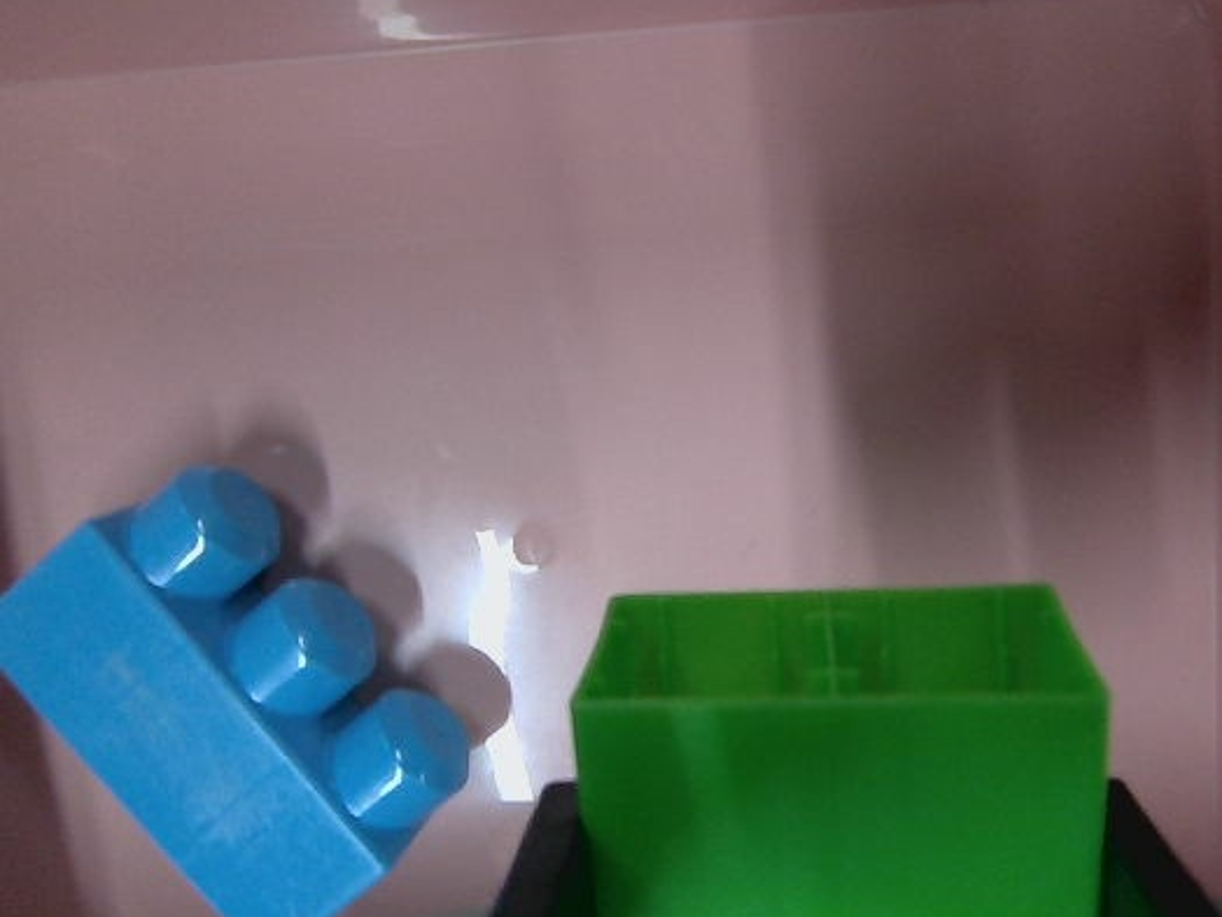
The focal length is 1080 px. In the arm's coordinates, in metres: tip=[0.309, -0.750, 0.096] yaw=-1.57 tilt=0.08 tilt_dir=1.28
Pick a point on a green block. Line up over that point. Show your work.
Green block: at (831, 775)
Going straight down, the gripper lands at: (833, 836)
Gap right in the picture ~ 0.000 m
Gap up in the picture ~ 0.021 m
Picture right, in the arm's axes = (cos(yaw), sin(yaw)) = (cos(-1.57), sin(-1.57)) = (0.001, -1.000)
Picture up, in the arm's axes = (-sin(yaw), cos(yaw)) = (1.000, 0.001)
Move = gap right * picture right + gap up * picture up = 0.000 * (0.001, -1.000) + 0.021 * (1.000, 0.001) = (0.021, 0.000) m
Target = tip + move = (0.309, -0.750) + (0.021, 0.000) = (0.330, -0.750) m
Length of the move = sqrt(0.021**2 + 0.000**2) = 0.021 m
Lined up before moving (within 0.02 m)? 0.021 >= 0.02, so no
